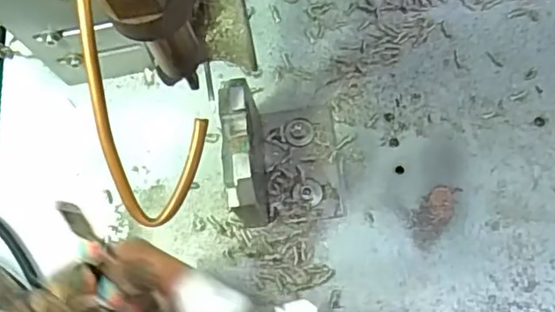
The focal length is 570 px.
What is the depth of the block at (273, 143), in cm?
22.4
